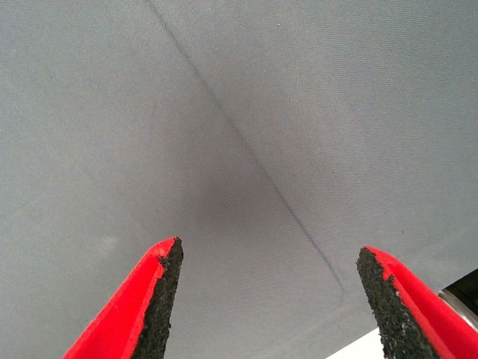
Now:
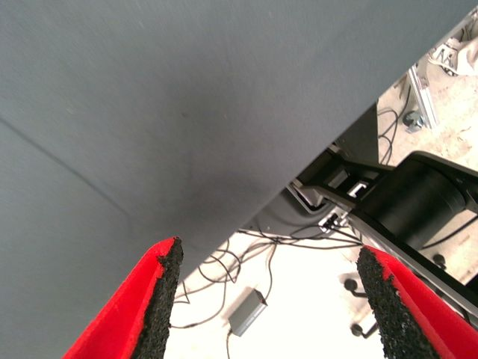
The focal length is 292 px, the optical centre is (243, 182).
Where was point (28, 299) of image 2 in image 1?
[261, 339]
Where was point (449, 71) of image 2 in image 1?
out of view
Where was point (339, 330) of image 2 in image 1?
out of view
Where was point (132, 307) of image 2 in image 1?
on the gripper
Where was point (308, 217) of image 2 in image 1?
hidden
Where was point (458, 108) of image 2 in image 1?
out of view
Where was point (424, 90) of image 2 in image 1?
out of view
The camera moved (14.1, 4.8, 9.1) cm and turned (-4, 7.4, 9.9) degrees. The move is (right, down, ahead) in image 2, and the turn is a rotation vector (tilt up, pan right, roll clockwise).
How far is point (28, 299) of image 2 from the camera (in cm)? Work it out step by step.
In image 1: (261, 339)
Lens distortion: small
Without the rotation = (261, 339) rotated by (4, -7.4, -9.9) degrees = (247, 311)
Shift in x = 247 − 28 = 219 px
Pixels from centre = 247 − 243 = 4 px
Depth = (focal length × move right − pixels from centre × move ahead) ÷ shift = (292 × 14.1 − 4 × 9.1) ÷ 219 = (4117.2 − 36.4) ÷ 219 = 4080.8 ÷ 219 = 18.6 cm
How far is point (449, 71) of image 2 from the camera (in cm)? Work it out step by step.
In image 1: out of view, so can't triangulate
Estimated depth ≈ 131.1 cm
